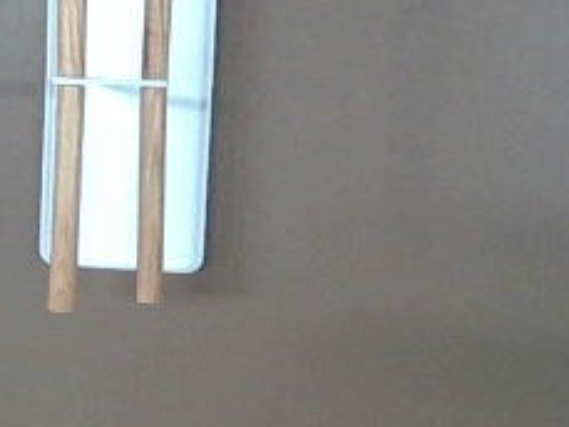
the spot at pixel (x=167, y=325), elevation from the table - 0.0 cm
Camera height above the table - 61.8 cm
